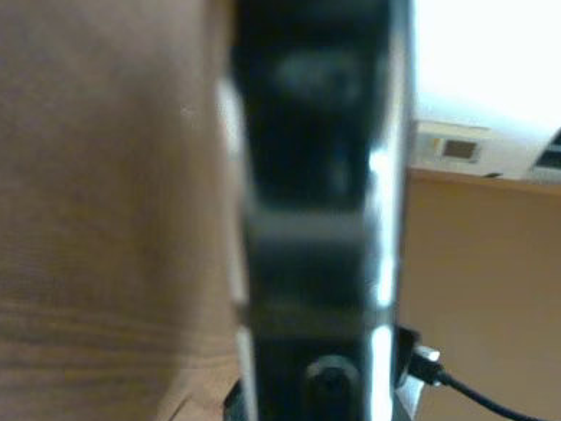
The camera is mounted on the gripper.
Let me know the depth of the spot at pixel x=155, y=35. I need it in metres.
The spot at pixel x=155, y=35 sits about 0.280 metres away.

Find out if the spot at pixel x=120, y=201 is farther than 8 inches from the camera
Yes.

